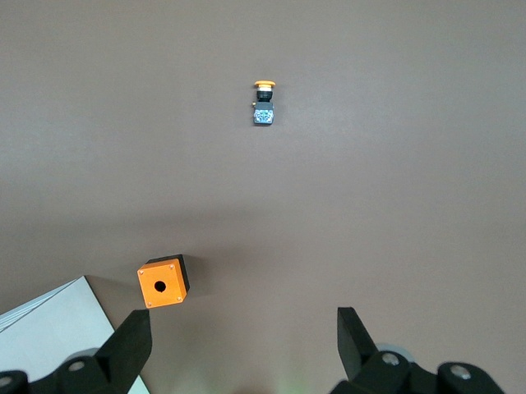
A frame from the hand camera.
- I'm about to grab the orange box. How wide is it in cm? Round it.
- Roughly 9 cm
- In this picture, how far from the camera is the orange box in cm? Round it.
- Roughly 59 cm
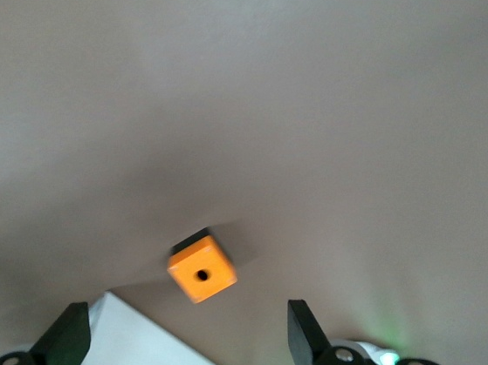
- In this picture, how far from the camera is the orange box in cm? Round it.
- Roughly 50 cm
